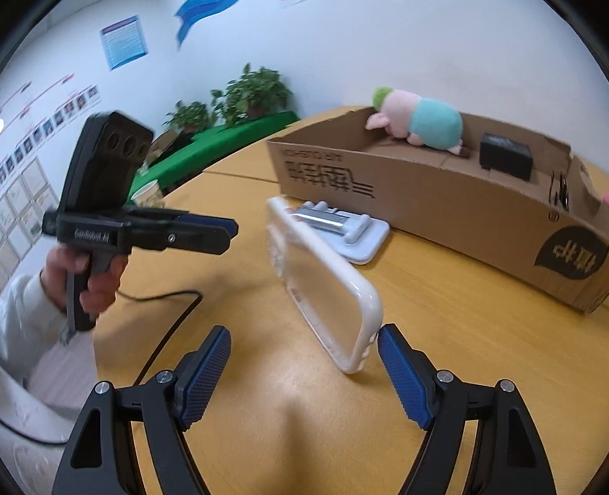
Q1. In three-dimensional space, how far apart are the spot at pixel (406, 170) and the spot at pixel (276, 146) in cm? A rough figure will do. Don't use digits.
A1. seventeen centimetres

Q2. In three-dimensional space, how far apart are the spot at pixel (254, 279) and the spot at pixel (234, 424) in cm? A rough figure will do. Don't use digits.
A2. fourteen centimetres

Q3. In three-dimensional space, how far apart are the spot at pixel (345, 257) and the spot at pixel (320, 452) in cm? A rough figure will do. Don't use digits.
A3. sixteen centimetres

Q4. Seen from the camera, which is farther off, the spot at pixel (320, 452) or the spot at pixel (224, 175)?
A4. the spot at pixel (224, 175)

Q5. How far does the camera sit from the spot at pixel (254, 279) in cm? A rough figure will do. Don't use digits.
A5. twenty-three centimetres

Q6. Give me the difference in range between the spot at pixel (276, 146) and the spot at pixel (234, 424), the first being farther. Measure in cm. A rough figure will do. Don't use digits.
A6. fifteen centimetres

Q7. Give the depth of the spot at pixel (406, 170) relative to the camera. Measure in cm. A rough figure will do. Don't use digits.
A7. nineteen centimetres

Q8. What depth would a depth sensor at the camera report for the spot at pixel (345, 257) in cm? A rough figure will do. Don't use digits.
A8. twenty-two centimetres

